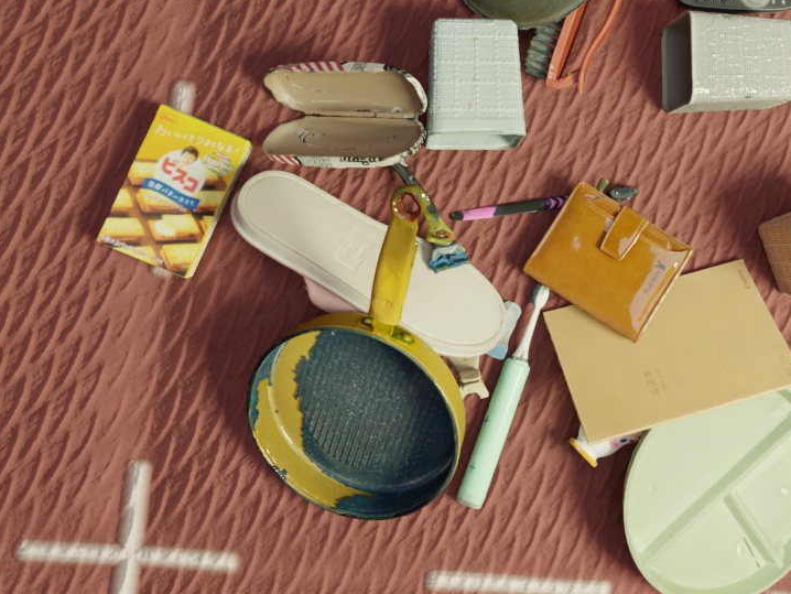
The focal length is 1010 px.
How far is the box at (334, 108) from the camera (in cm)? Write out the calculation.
Opposite edges: (263, 140), (425, 139)
Real size ≈ 14.6 cm
Size in the image = sqrt((425 - 263)^2 + (140 - 139)^2) = 162 px
Distance from the camera = focal length * real size / size in the image = 1010 * 14.6 / 162 = 91.0 cm
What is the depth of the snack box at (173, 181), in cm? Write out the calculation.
Opposite edges: (207, 122), (142, 262)
Real size ≈ 14.2 cm
Size in the image = sqrt((207 - 142)^2 + (262 - 122)^2) = 154 px
Distance from the camera = focal length * real size / size in the image = 1010 * 14.2 / 154 = 93.1 cm
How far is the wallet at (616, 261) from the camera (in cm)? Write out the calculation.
Opposite edges: (551, 223), (664, 296)
Real size ≈ 12.8 cm
Size in the image = sqrt((664 - 551)^2 + (296 - 223)^2) = 135 px
Distance from the camera = focal length * real size / size in the image = 1010 * 12.8 / 135 = 95.8 cm
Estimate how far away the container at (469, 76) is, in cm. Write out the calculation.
Opposite edges: (475, 19), (475, 150)
Real size ≈ 12.4 cm
Size in the image = 150 - 19 = 131 px
Distance from the camera = focal length * real size / size in the image = 1010 * 12.4 / 131 = 95.6 cm
